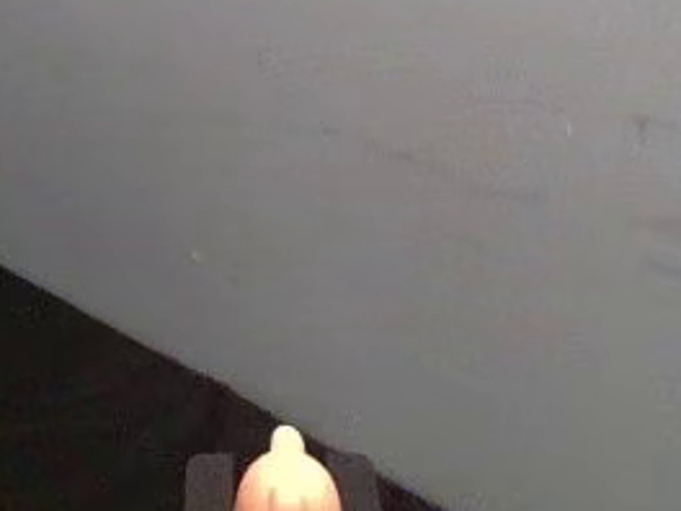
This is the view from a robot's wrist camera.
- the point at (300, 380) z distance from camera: 60.0 cm
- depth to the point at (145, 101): 63.6 cm
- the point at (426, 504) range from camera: 53.7 cm
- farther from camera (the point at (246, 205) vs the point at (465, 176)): The point at (246, 205)
